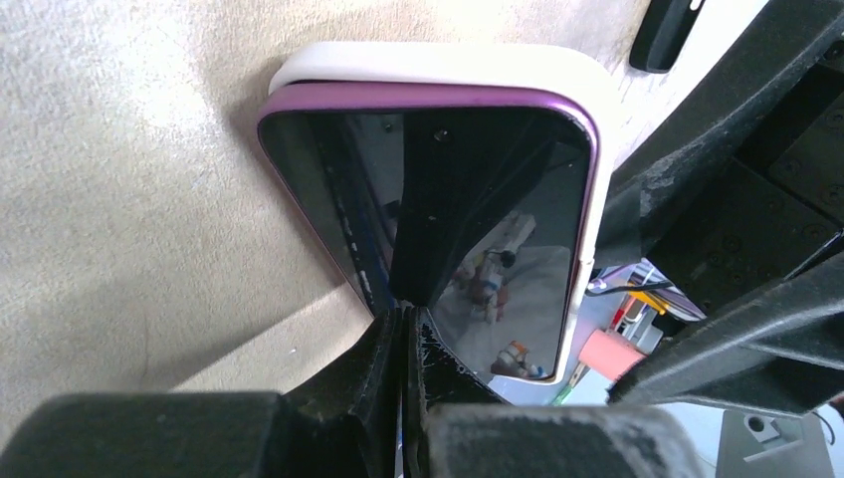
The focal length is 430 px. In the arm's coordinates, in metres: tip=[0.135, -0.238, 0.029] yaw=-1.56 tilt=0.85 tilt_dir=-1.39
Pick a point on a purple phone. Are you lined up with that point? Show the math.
Purple phone: at (488, 189)
Going straight down, the gripper lands at: (356, 279)
Gap right in the picture ≈ 0.008 m
Gap up in the picture ≈ 0.058 m
Picture right, in the arm's axes = (cos(yaw), sin(yaw)) = (cos(-1.56), sin(-1.56)) = (0.011, -1.000)
Picture up, in the arm's axes = (-sin(yaw), cos(yaw)) = (1.000, 0.011)
Move = gap right × picture right + gap up × picture up = 0.008 × (0.011, -1.000) + 0.058 × (1.000, 0.011) = (0.058, -0.007) m
Goal = tip + move = (0.135, -0.238) + (0.058, -0.007) = (0.193, -0.245) m
Distance to move = √(0.058² + (-0.007)²) = 0.058 m
Lined up (within 0.02 m)? 0.058 ≥ 0.02, so no
